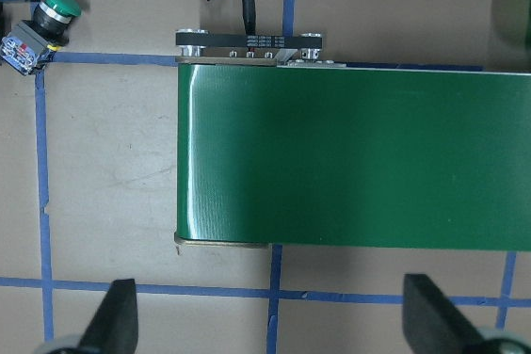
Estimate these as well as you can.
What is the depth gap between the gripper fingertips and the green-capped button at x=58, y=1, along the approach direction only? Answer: 0.242 metres
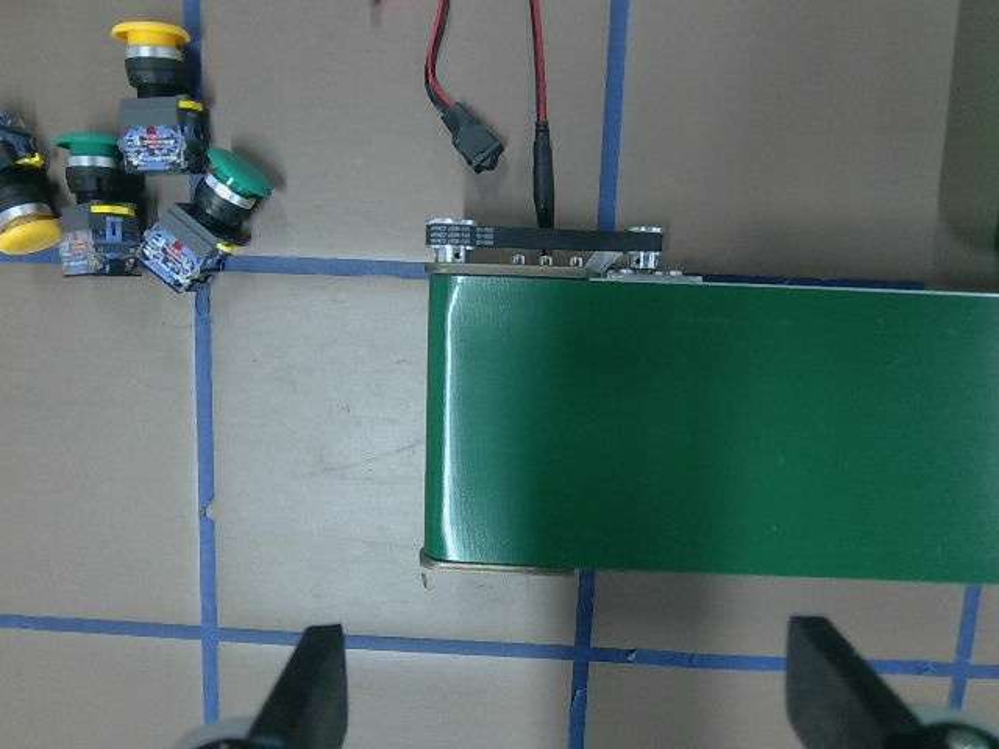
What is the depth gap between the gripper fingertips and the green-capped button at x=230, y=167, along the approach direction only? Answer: 0.250 metres
